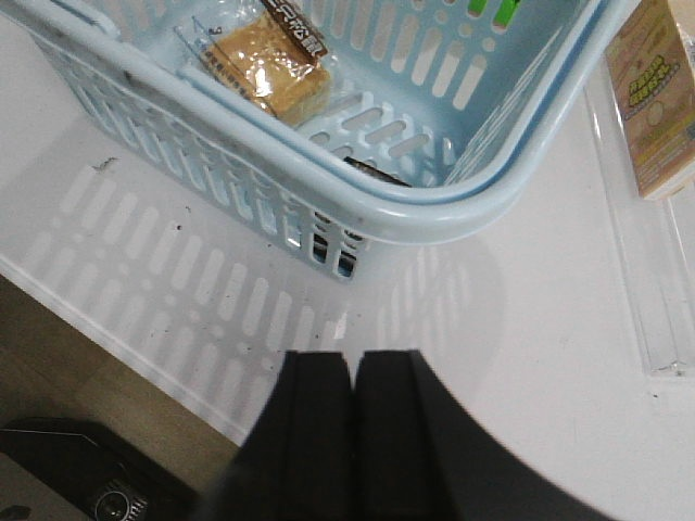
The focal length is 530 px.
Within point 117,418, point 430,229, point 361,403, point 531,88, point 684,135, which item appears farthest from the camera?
point 117,418

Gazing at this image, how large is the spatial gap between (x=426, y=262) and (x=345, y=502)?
335 millimetres

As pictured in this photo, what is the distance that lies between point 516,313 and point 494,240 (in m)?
0.058

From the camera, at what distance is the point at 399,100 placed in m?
0.440

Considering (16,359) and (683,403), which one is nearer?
(683,403)

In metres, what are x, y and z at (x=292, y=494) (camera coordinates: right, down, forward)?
(-0.007, 0.033, 0.072)

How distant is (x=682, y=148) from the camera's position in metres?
0.390

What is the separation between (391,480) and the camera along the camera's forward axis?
77 mm

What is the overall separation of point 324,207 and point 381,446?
0.136m

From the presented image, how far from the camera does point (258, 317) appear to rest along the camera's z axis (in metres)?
0.369

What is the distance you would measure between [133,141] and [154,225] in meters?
0.060

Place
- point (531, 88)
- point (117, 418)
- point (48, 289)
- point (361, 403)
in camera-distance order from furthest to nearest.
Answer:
point (117, 418)
point (48, 289)
point (531, 88)
point (361, 403)

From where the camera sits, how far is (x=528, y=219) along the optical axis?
1.393ft

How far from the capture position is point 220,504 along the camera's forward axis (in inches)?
2.79

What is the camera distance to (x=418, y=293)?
15.35 inches

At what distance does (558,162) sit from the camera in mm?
449

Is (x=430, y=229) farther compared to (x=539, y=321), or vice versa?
(x=539, y=321)

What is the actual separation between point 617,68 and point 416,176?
0.215 m

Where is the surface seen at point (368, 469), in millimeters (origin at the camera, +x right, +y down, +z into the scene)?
(4, 33, 80)

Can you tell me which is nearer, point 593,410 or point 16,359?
point 593,410

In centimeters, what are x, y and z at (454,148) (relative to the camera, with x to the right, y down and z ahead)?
(8.9, -8.0, 43.1)

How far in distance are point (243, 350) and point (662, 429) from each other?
0.293 meters

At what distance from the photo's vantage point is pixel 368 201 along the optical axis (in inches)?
7.82
